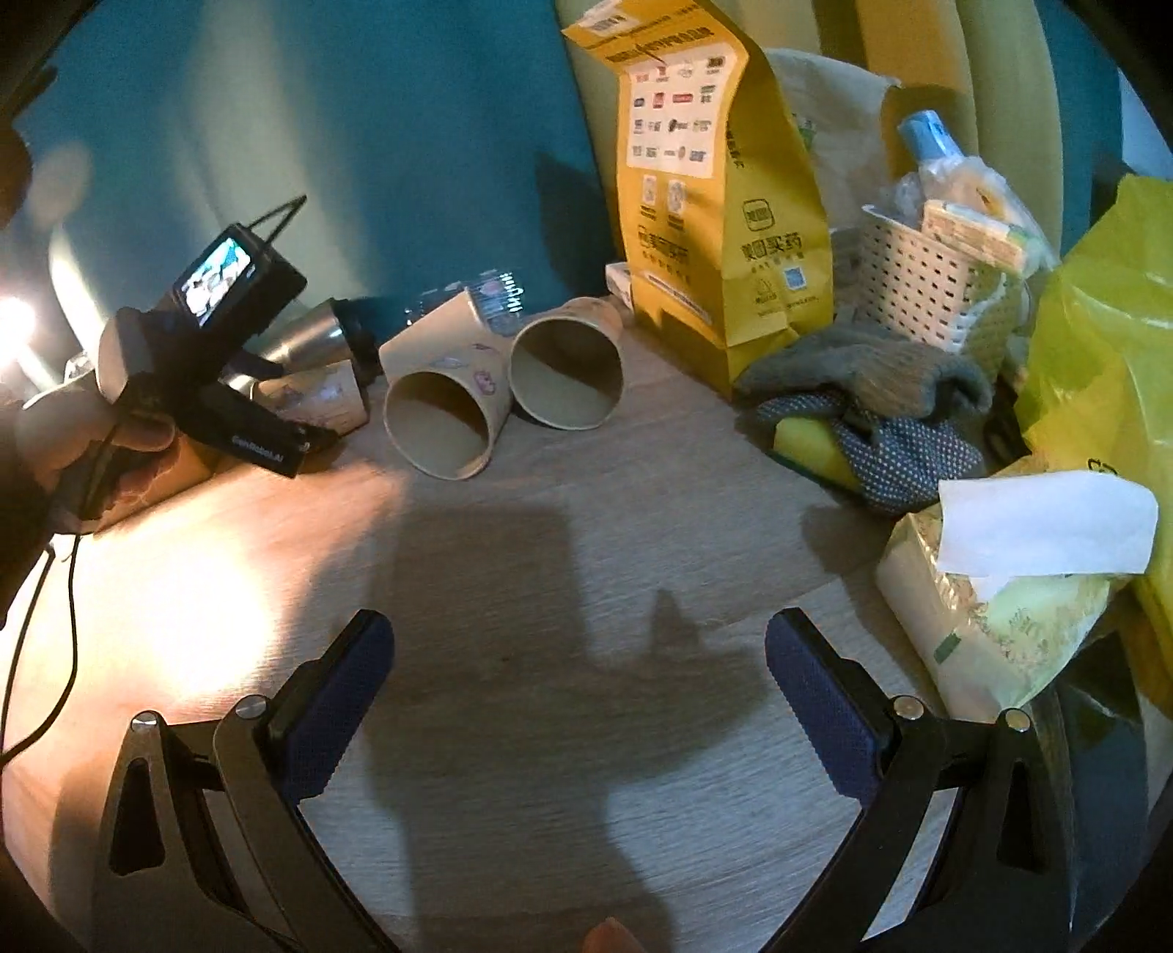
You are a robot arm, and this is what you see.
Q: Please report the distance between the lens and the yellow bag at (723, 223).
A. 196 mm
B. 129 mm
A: A
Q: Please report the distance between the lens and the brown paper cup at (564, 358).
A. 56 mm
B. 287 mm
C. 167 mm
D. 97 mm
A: B
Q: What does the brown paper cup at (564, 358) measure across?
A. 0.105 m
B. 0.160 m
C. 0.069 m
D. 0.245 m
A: C
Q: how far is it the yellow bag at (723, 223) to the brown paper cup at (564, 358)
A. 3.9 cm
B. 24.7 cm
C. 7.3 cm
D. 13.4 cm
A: D
